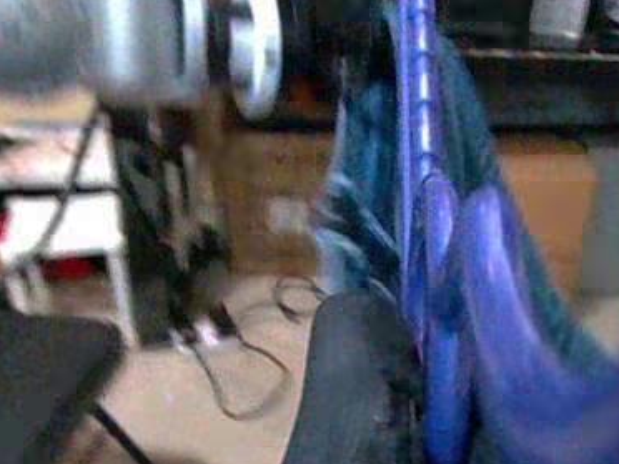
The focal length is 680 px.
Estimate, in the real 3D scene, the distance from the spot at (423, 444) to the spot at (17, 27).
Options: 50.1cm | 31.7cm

31.7cm

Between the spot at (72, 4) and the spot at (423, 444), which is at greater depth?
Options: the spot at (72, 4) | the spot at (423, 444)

the spot at (72, 4)

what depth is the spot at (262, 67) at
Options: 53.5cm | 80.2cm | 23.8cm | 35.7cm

35.7cm

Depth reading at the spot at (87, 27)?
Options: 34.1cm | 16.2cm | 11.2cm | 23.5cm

34.1cm

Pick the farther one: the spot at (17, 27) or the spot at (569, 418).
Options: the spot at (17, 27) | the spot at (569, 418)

the spot at (17, 27)

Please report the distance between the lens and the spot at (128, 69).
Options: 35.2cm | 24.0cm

35.2cm

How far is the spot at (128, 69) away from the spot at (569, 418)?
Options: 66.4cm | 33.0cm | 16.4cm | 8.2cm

33.0cm

